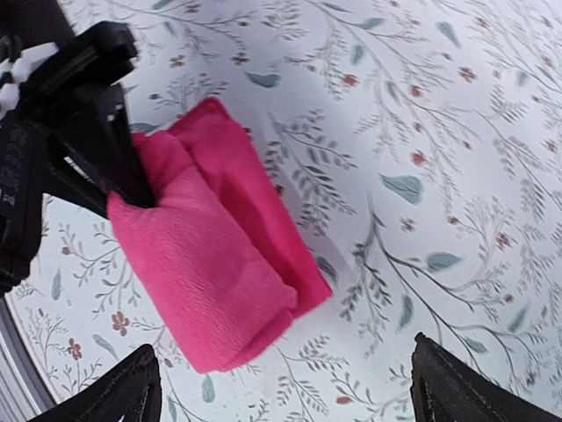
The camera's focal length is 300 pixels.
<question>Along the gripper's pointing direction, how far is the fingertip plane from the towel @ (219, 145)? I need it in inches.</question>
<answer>roughly 4.8in</answer>
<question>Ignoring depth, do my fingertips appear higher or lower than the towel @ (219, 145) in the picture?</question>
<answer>lower</answer>
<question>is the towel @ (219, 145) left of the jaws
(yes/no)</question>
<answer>yes</answer>
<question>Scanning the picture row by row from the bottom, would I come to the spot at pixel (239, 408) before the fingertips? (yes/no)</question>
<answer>yes</answer>
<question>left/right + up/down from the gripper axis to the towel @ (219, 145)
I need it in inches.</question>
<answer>left by 1.6in; up by 1.8in</answer>
